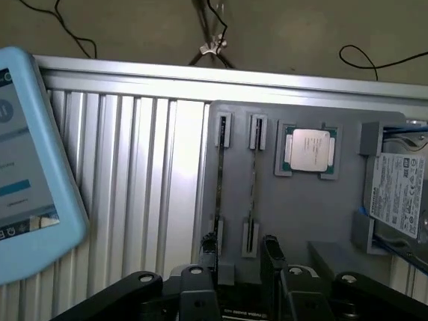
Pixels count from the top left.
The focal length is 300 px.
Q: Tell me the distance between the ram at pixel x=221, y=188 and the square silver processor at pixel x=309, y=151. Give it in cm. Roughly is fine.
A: 10cm
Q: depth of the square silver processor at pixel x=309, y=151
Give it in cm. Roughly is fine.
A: 30cm
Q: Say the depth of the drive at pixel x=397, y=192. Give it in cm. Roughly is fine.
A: 24cm
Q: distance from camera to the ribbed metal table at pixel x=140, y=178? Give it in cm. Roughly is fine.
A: 33cm
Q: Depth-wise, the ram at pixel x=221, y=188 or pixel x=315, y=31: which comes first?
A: The ram at pixel x=221, y=188
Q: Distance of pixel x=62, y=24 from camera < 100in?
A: Yep
